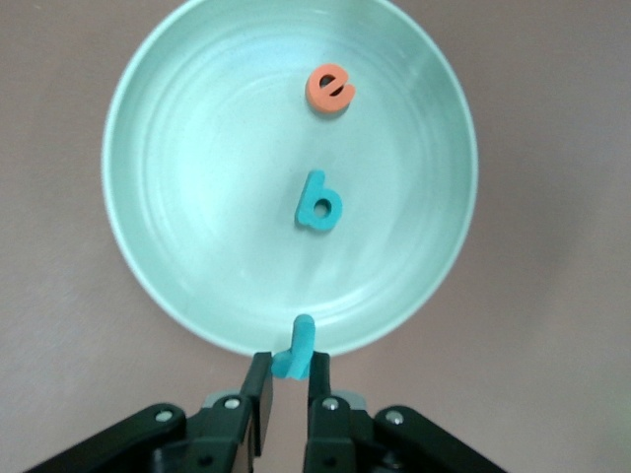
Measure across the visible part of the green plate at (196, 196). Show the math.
Real size ≈ 19.8 cm
Opposite edges: (103, 178), (476, 178)
Size in pixels = 476 - 103 = 373 px
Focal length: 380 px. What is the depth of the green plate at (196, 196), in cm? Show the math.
Depth = focal length · real size / size in pixels = 380 · 19.8 / 373 = 20.2 cm
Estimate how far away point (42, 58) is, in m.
0.184
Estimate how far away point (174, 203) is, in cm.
20.2
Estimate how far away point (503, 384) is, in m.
0.284
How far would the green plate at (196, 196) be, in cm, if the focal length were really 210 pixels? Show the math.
Depth = focal length · real size / size in pixels = 210 · 19.8 / 373 = 11.1 cm
